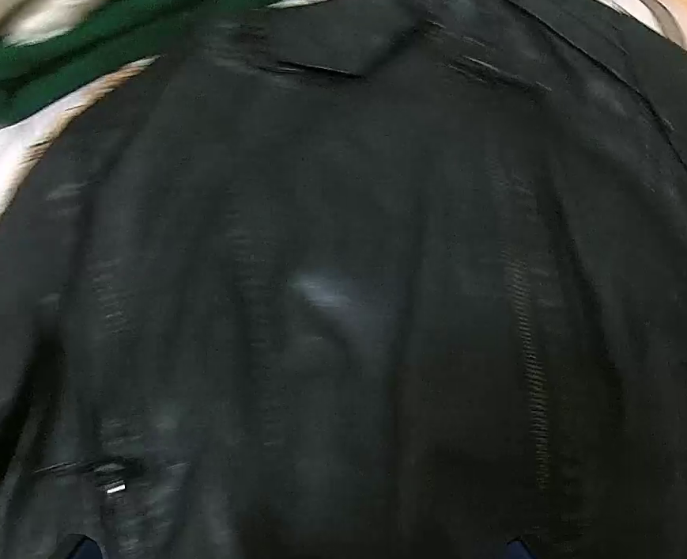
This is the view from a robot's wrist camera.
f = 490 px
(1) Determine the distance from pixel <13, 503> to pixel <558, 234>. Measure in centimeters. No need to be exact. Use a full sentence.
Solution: Measured in 3D, the distance from pixel <13, 503> to pixel <558, 234> is 37 centimetres.
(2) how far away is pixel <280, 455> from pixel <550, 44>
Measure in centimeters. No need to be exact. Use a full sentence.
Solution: Going straight from pixel <550, 44> to pixel <280, 455> covers 39 centimetres.
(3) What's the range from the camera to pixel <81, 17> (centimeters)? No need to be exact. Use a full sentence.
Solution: The z-distance from the camera to pixel <81, 17> is 33 centimetres.
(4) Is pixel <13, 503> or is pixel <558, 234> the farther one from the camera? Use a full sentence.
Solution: Between pixel <13, 503> and pixel <558, 234>, the one lying at greater depth is pixel <558, 234>.
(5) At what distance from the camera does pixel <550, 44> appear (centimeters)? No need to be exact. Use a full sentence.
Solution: The camera sees pixel <550, 44> at a depth of 36 centimetres.
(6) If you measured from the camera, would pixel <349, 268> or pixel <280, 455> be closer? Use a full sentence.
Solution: Of pixel <349, 268> and pixel <280, 455>, the camera is closer to pixel <280, 455>.
